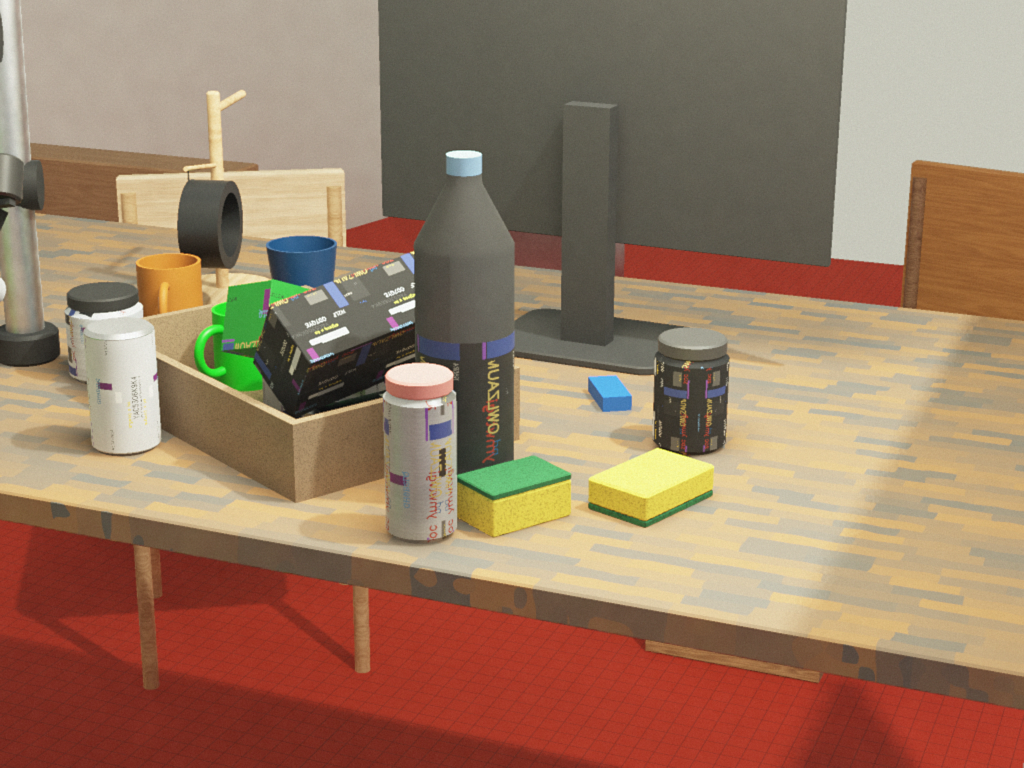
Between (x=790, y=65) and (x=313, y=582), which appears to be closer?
(x=790, y=65)

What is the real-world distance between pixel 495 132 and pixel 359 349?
485mm

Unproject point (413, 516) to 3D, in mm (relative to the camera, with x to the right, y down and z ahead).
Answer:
(-83, 111, 1484)

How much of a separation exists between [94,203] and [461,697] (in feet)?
4.33

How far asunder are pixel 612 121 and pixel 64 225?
1.01 metres

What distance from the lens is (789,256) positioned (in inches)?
74.72

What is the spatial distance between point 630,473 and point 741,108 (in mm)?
499

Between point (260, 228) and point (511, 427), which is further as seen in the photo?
point (260, 228)

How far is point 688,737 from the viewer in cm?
300.6

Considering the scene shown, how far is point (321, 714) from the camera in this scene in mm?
3076

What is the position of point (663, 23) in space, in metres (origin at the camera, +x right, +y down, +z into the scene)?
(0.162, -0.385, 1.882)

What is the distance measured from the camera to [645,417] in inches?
70.85

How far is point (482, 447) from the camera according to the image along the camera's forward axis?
1.55m

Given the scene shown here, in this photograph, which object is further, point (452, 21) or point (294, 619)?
point (294, 619)

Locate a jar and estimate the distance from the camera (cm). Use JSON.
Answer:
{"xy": [690, 391], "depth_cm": 167.0}

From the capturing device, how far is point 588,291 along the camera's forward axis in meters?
1.98

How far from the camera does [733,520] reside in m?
1.55

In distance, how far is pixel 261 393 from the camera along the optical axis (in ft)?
6.09
